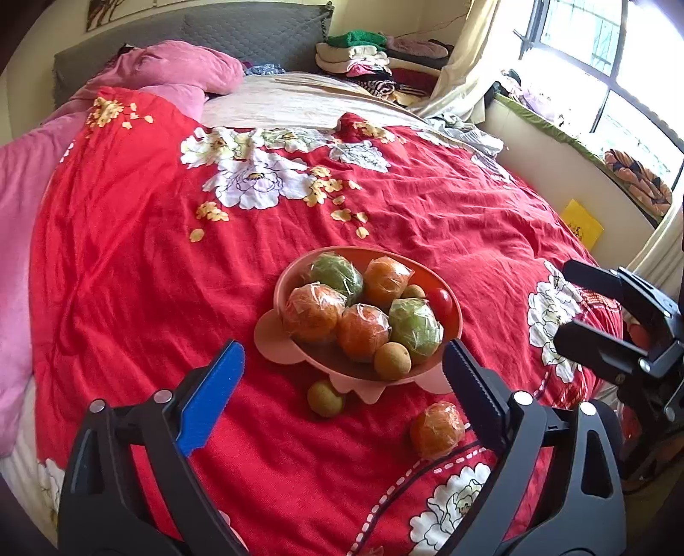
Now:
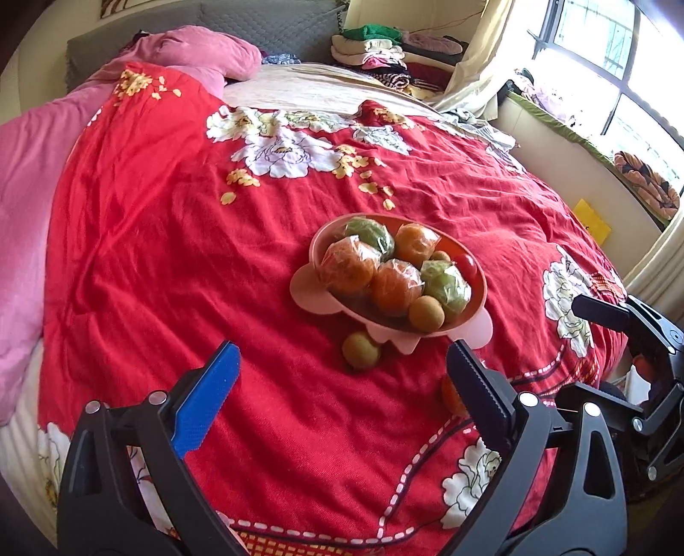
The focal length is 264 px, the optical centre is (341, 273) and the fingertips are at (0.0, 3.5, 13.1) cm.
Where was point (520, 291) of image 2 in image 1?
[501, 320]
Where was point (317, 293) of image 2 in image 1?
[281, 341]
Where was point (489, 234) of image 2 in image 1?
[470, 257]
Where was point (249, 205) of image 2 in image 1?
[217, 243]
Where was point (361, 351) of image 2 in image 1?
[324, 401]
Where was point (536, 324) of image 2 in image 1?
[517, 354]
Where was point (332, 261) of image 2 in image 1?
[293, 311]
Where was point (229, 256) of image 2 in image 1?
[196, 302]
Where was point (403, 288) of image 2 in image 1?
[367, 335]
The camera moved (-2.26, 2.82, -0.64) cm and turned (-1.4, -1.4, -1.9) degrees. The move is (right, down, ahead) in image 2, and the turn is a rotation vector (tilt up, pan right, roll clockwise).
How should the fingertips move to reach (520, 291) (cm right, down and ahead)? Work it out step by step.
In image 1: (501, 320)
Lens distortion: too large to triangulate
Depth ≈ 22.7 cm
Right of the camera ≈ 18.5 cm
Down from the camera ≈ 1.9 cm
From the fingertips = (right, down, depth) − fingertips = (18.5, 1.9, 22.7) − (0.0, 3.5, 13.1) = (18.5, -1.6, 9.6) cm
Would closing now pinch that exact spot? no
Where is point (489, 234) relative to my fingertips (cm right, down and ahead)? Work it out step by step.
In image 1: (470, 257)
Lens distortion: too large to triangulate
Depth ≈ 28.2 cm
Right of the camera ≈ 18.0 cm
Down from the camera ≈ -4.7 cm
From the fingertips = (right, down, depth) − fingertips = (18.0, -4.7, 28.2) − (0.0, 3.5, 13.1) = (18.0, -8.2, 15.1) cm
Would closing now pinch that exact spot? no
